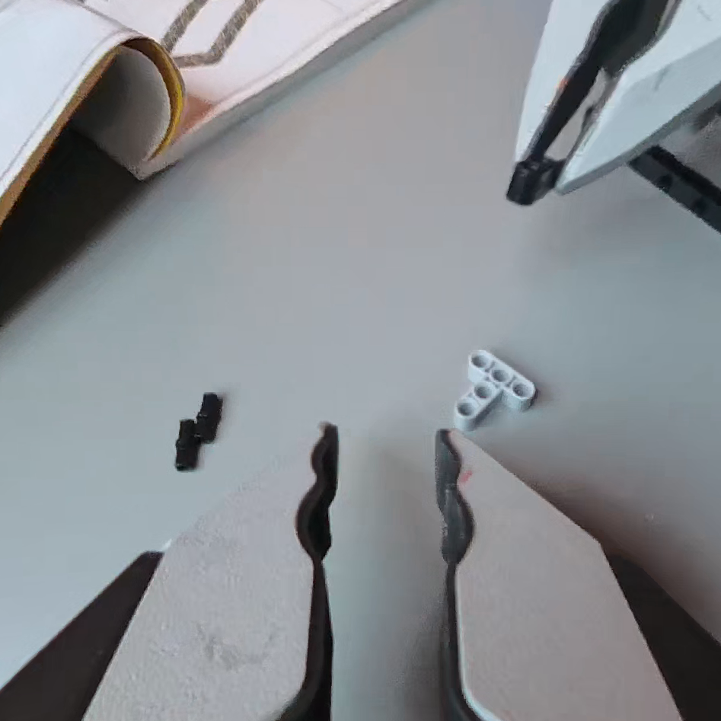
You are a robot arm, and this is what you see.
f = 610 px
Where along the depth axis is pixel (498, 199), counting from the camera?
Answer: Approx. 24.1 cm.
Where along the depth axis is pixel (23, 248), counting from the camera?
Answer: Approx. 24.3 cm.
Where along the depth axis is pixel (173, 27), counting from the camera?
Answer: Approx. 30.6 cm.
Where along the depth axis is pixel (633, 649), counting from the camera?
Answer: Approx. 7.0 cm.
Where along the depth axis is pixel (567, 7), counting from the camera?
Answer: Approx. 17.1 cm.
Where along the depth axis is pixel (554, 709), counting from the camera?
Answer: Approx. 6.3 cm.
